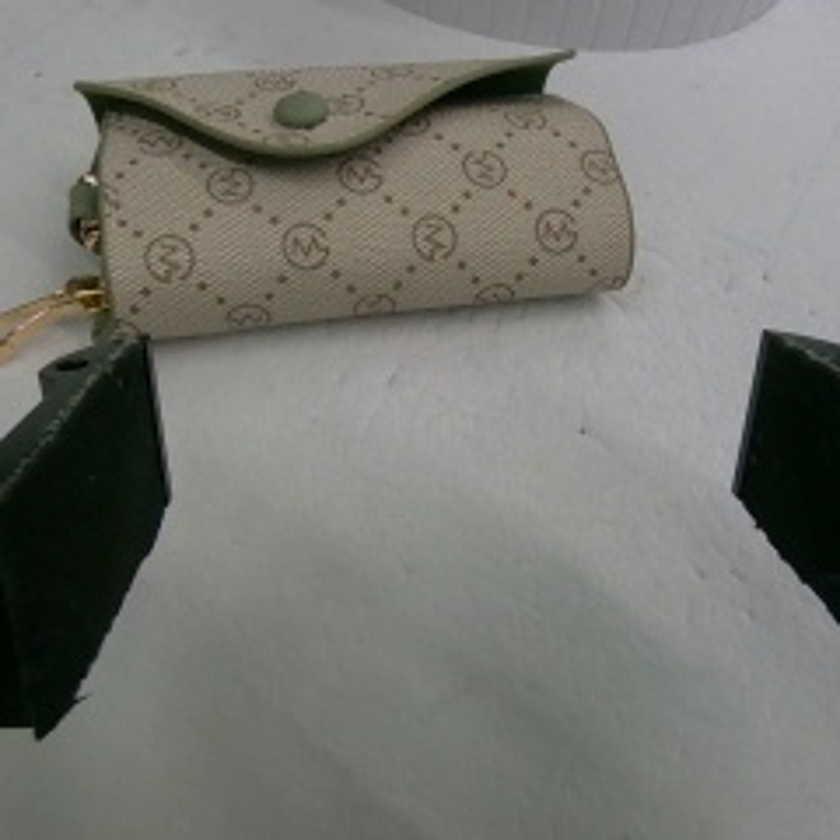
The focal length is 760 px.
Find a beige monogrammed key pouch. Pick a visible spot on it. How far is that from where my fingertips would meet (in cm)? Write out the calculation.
Where the fingertips would meet: pixel (450, 463), depth ≈ 11.2 cm
Beige monogrammed key pouch: pixel (295, 197), depth ≈ 13.9 cm
Ahead = object depth - fingertip depth = 13.9 - 11.2 = 2.7 cm
Right of the fingertips ≈ -2.6 cm
Down from the fingertips ≈ -4.7 cm
Distance = sqrt(ahead^2 + right^2 + down^2) = sqrt(2.7^2 + (-2.6)^2 + (-4.7)^2) = 6.0 cm
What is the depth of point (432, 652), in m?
0.117
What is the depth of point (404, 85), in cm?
14.9
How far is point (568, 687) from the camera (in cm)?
11.5
